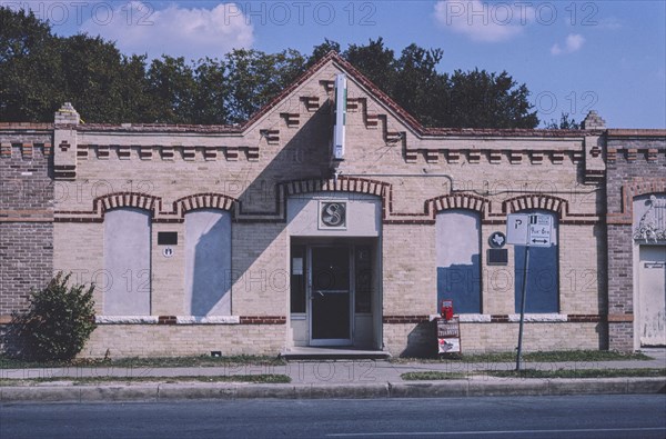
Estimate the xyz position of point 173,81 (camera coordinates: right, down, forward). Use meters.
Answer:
(-9.02, -7.80, 46.16)

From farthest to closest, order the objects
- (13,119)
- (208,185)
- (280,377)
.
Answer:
(13,119)
(208,185)
(280,377)

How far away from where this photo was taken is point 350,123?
57.8 feet

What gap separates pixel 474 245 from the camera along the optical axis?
58.9ft

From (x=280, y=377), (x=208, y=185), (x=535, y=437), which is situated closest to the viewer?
(x=535, y=437)

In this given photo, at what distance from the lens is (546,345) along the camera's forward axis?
709 inches

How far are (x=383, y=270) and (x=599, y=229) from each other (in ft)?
16.4

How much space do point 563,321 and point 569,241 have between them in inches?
70.0

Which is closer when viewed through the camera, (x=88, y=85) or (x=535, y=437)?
(x=535, y=437)

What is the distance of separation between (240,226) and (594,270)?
792 centimetres

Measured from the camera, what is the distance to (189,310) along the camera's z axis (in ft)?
56.9

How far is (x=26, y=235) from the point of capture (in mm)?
17062

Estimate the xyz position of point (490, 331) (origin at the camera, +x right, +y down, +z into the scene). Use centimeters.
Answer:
(344, 245, 1784)

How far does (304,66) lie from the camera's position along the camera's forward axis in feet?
154

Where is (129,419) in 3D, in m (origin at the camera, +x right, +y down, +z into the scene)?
(-2.82, 2.77, 11.28)

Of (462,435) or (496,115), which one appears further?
(496,115)

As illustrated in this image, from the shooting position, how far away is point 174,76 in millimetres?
46406

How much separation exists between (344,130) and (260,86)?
1238 inches

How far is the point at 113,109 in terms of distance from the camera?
3934 cm

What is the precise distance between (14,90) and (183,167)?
23.3m

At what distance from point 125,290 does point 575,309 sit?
9.82m

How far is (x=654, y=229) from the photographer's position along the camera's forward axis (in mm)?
18250
